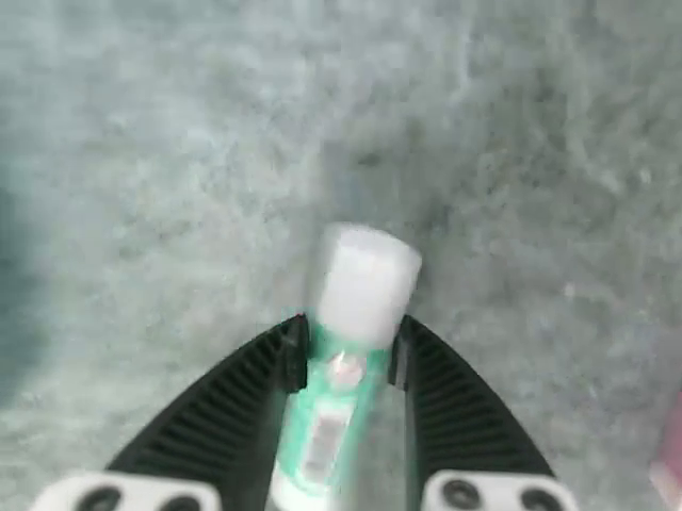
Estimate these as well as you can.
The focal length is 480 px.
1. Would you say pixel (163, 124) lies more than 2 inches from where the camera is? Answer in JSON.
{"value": true}
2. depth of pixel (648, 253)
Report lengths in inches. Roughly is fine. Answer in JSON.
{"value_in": 5}
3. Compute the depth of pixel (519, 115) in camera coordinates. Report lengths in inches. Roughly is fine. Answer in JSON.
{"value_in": 4}
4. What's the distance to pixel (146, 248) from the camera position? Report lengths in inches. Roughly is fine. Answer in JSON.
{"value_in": 5}
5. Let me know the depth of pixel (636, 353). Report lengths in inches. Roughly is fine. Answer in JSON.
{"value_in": 5}
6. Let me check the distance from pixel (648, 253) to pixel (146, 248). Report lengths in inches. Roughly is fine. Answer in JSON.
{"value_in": 5}
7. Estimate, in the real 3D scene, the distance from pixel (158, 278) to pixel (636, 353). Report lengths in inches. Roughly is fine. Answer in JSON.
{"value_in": 5}
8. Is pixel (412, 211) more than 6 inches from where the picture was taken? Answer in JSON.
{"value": false}
